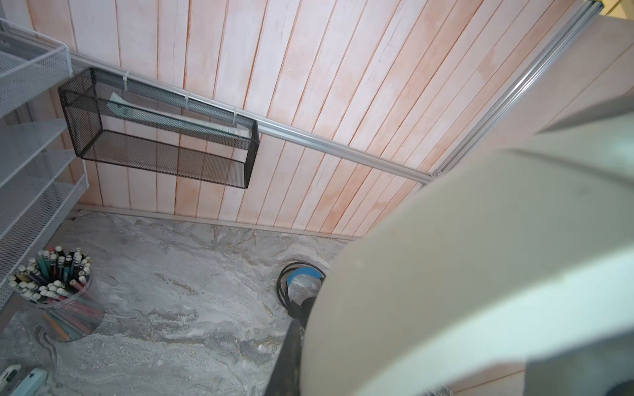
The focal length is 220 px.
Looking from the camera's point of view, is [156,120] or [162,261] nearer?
[156,120]

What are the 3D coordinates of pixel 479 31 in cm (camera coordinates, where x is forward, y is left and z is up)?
(60.0, -45.8, 43.6)

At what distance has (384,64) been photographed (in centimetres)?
60.5

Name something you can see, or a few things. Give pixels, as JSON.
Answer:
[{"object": "black mesh basket", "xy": [164, 147]}]

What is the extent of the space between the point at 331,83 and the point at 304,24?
145mm

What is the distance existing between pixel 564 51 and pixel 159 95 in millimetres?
1081

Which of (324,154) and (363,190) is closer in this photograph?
(324,154)

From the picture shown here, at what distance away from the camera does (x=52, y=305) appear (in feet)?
1.161

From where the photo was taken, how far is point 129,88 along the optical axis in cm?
46.2

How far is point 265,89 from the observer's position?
0.576m

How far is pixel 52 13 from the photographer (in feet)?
1.320

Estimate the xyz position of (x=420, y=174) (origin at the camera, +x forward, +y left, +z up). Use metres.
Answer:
(0.869, -0.432, 0.108)

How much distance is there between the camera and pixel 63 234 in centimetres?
56.3

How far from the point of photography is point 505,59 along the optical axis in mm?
663

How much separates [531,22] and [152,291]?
1.205 m

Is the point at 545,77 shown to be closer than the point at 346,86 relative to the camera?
No

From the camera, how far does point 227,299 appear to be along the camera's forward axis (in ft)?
2.027

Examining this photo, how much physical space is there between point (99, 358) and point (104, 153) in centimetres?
38.7
